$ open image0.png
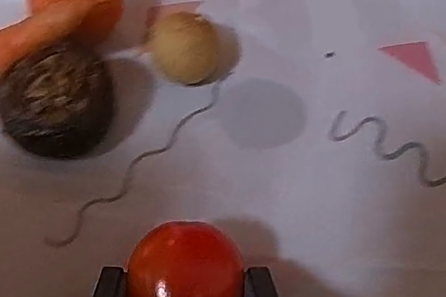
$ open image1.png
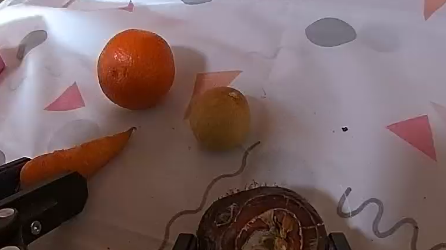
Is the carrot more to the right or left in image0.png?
Left.

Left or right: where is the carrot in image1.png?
Left.

